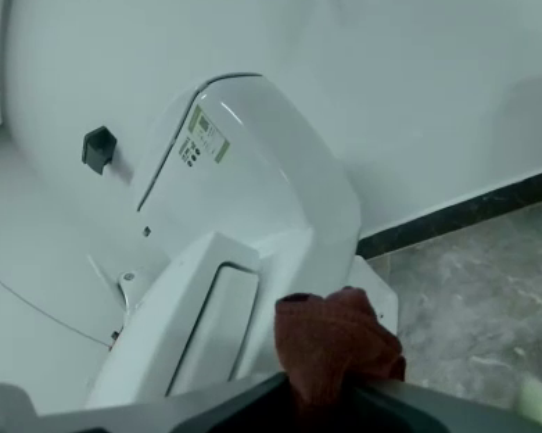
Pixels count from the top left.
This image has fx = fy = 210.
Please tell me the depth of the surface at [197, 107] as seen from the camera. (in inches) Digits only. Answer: 10.9
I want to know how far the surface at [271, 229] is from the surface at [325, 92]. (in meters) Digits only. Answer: 0.409
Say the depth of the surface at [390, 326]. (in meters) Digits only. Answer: 0.416
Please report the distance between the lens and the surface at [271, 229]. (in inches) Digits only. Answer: 11.9
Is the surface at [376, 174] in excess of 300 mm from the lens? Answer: Yep.
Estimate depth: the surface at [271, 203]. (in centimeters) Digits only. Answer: 28.1
